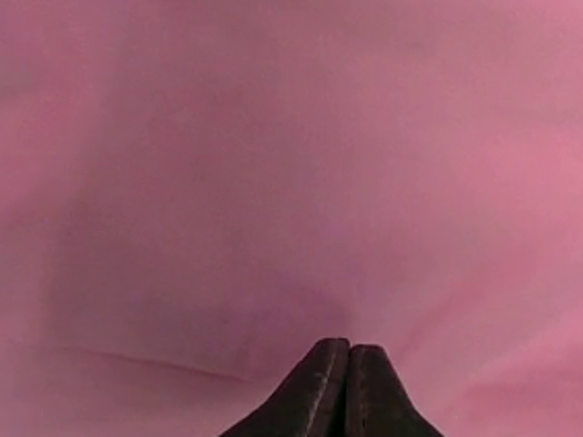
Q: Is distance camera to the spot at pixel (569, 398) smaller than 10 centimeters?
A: no
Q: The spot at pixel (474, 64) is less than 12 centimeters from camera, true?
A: no
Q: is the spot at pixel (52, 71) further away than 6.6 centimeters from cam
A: yes
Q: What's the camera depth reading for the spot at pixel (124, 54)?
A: Approximately 14.8 centimeters.
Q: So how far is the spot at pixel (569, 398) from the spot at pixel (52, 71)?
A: 14.2 centimeters or so.
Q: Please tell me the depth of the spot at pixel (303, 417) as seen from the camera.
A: Approximately 10.3 centimeters.
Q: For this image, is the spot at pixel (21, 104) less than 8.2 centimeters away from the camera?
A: no
